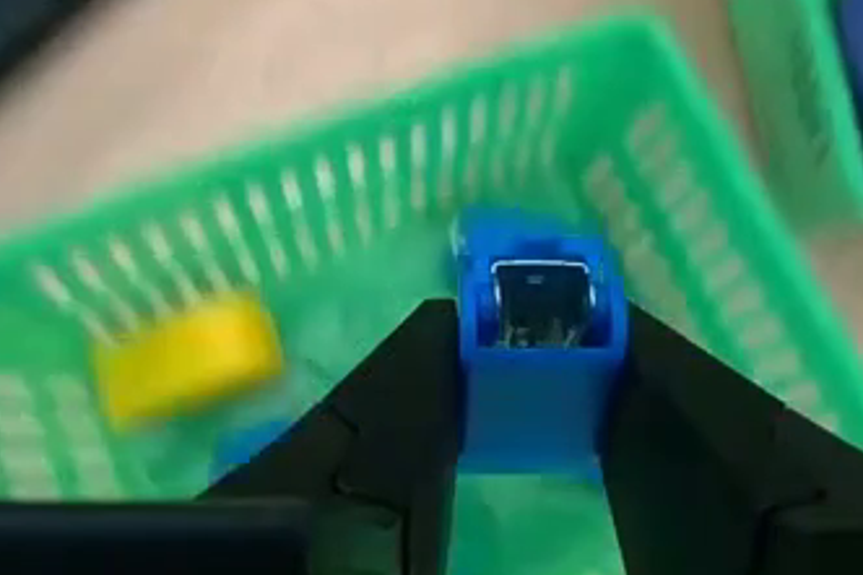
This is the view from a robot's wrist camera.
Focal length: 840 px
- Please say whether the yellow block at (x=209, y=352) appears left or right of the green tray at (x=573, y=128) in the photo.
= left
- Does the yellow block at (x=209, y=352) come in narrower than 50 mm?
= yes
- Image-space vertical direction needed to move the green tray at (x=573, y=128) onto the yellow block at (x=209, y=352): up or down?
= down
